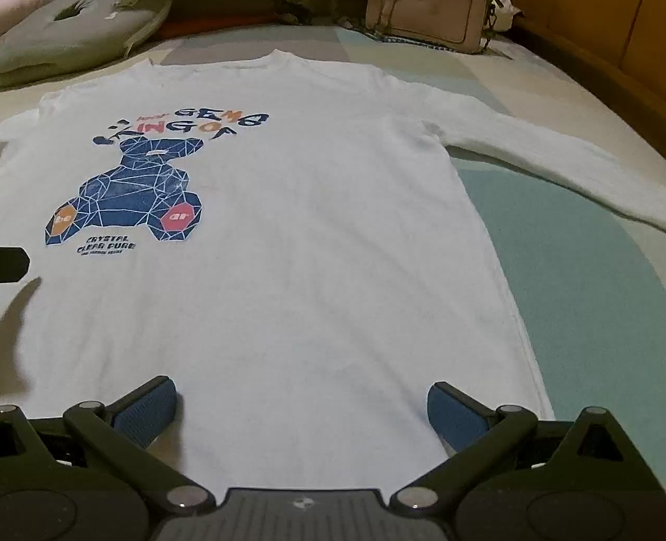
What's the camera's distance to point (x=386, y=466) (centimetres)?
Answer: around 12.6 centimetres
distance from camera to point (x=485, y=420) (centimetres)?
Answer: around 9.5 centimetres
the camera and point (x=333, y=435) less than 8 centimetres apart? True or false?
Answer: false
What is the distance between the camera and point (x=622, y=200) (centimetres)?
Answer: around 26.3 centimetres
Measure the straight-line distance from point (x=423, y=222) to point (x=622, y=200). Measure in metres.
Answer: around 0.206 metres
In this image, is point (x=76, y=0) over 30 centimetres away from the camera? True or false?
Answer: true
